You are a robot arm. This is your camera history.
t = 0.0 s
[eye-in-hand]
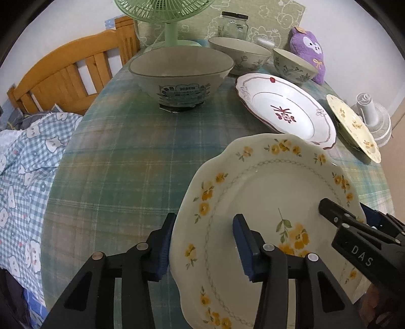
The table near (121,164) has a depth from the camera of 15.2 cm.
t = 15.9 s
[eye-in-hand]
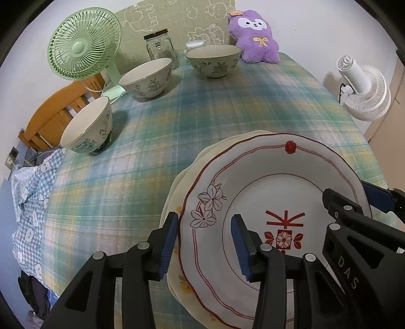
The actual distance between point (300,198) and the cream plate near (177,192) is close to 11.7 cm.
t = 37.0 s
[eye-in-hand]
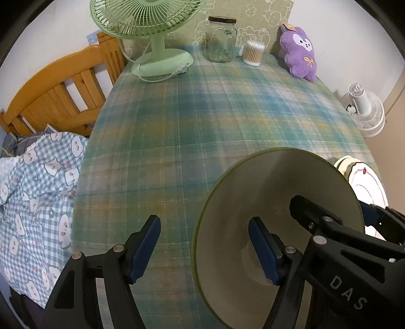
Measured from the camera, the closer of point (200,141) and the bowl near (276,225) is the bowl near (276,225).
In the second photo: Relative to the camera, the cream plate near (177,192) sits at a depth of 13.6 cm.
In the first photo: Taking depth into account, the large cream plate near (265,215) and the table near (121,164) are 15.5 cm apart.
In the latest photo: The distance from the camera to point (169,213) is 17.3 cm.
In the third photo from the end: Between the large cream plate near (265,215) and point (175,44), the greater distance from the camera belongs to point (175,44).
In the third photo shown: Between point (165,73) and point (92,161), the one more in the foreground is point (92,161).
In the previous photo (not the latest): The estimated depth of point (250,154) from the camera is 13.7 cm.
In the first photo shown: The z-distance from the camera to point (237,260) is 11.0 cm.
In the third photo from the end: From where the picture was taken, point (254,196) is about 13.5 cm away.
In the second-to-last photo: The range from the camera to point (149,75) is 23.1 cm.
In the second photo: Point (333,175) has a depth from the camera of 11.3 cm.
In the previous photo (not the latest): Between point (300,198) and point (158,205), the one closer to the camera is point (300,198).
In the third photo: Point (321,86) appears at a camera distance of 36.6 cm.
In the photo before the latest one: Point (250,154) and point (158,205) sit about 12.2 cm from each other.
